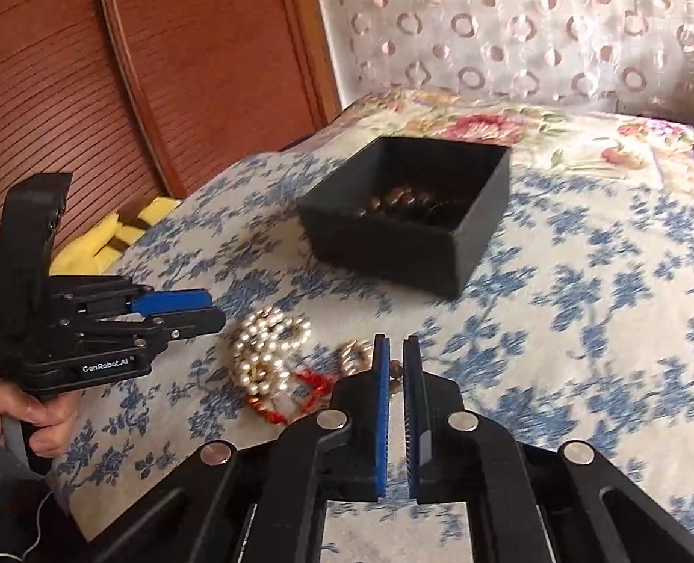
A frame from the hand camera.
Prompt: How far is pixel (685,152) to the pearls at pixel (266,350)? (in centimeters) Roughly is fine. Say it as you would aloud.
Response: one hundred twenty-eight centimetres

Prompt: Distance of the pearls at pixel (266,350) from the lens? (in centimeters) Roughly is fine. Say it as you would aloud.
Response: twenty-three centimetres

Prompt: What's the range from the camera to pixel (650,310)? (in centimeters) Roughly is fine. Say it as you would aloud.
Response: eighteen centimetres

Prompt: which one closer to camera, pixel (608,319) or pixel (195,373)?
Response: pixel (608,319)

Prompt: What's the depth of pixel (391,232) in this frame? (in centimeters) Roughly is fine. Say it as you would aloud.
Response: twenty-three centimetres

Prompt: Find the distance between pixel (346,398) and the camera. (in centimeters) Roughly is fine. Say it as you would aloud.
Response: nine centimetres

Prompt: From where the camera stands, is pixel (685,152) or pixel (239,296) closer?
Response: pixel (239,296)

